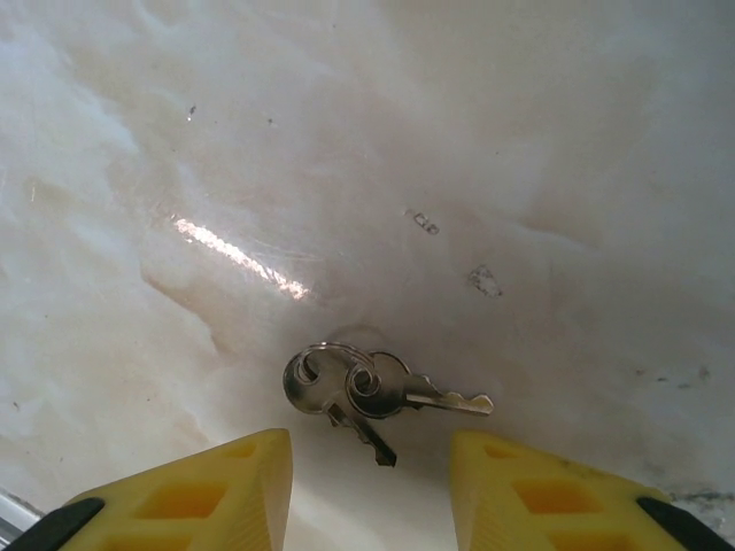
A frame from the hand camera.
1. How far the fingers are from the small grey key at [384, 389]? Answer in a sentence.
The small grey key at [384, 389] is located 1.3 cm from the end effector's fingertips.
